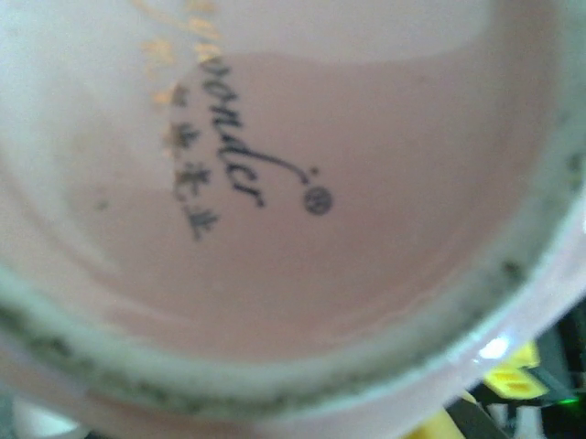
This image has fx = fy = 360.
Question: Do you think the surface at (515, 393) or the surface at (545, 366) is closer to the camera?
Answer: surface at (545, 366)

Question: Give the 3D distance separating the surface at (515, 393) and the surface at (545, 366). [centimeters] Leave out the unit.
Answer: 3.2

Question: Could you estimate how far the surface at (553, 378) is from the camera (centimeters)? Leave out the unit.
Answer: 13.4

